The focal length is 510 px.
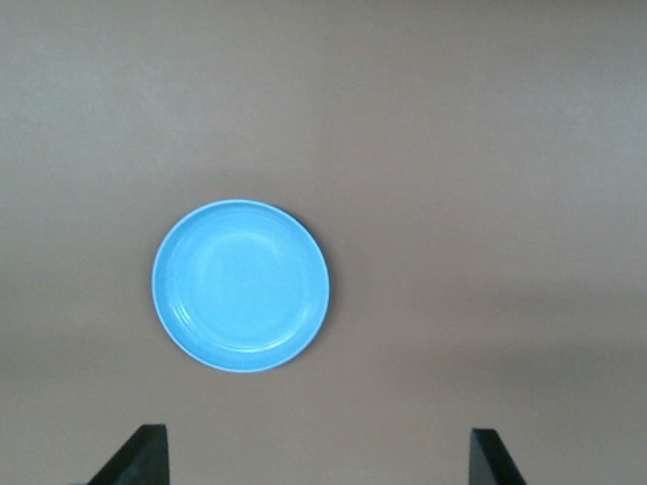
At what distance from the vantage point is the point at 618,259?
0.57 metres

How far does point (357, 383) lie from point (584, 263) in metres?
0.30

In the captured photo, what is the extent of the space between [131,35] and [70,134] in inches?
5.14

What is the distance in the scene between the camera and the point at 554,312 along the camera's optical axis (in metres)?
0.58

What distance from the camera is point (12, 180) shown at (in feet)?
1.98

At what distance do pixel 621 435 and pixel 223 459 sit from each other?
0.48 m

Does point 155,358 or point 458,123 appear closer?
point 458,123

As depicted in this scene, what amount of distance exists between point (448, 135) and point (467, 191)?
2.62 inches

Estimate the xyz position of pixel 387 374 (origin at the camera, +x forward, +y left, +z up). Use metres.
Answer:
(0.604, -0.077, -0.157)

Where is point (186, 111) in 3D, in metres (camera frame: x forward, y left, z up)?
(0.586, 0.152, 0.146)

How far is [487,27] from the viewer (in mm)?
559

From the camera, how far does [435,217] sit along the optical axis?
58.3cm

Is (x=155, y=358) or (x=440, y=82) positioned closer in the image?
(x=440, y=82)

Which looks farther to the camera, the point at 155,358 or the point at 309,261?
the point at 155,358

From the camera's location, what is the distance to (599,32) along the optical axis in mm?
552

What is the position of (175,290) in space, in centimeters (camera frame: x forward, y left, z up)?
(59.9, 16.8, -5.6)

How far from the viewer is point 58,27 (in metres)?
0.58

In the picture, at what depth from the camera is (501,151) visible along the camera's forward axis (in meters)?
0.57

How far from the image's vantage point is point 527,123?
566 millimetres

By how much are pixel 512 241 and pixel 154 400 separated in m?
0.47

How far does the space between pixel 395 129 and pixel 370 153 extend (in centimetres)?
3.9
